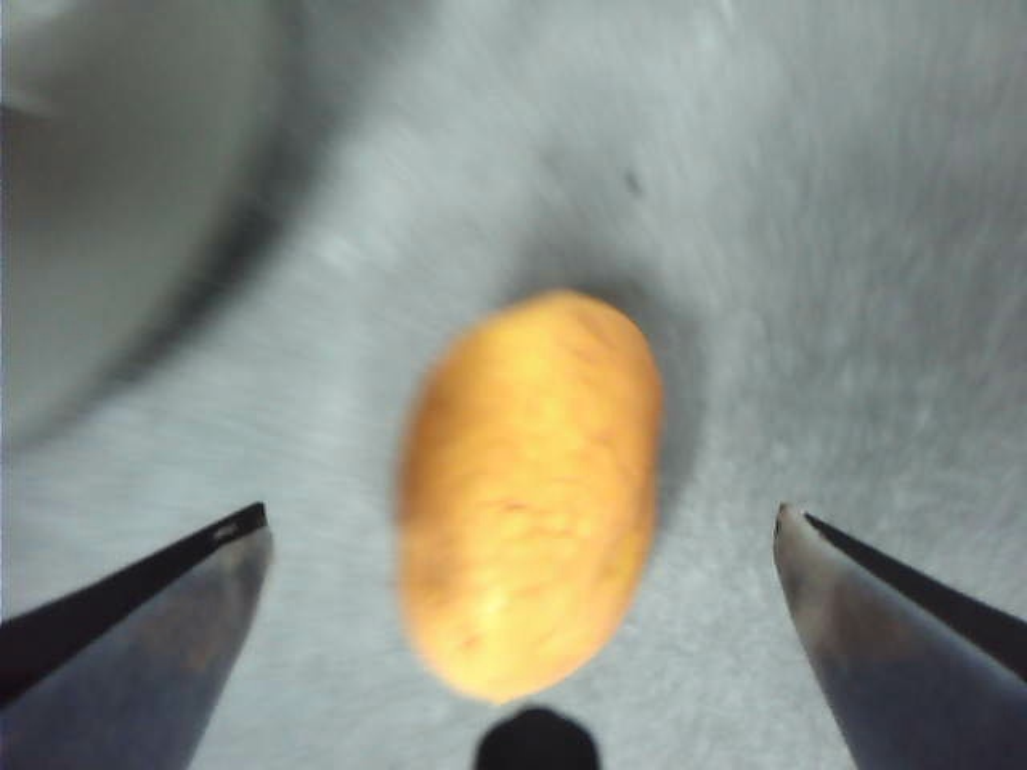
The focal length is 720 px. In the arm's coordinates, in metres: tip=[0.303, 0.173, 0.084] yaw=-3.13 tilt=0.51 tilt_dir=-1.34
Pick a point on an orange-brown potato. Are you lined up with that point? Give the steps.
Orange-brown potato: at (530, 474)
Going straight down, the gripper lands at: (532, 519)
Error right in the image ≈ -0.001 m
Error up in the image ≈ 0.009 m
Image right, in the arm's axes = (cos(yaw), sin(yaw)) = (cos(-3.13), sin(-3.13)) = (-1.000, -0.012)
Image up, in the arm's axes = (-sin(yaw), cos(yaw)) = (0.012, -1.000)
Move = error right * image right + error up * image up = -0.001 * (-1.000, -0.012) + 0.009 * (0.012, -1.000) = (0.001, -0.009) m
Goal = tip + move = (0.303, 0.173) + (0.001, -0.009) = (0.304, 0.164) m
Distance to move = sqrt(0.001^2 + (-0.009)^2) = 0.009 m
Lined up (within 0.02 m)? 0.009 < 0.02, so yes
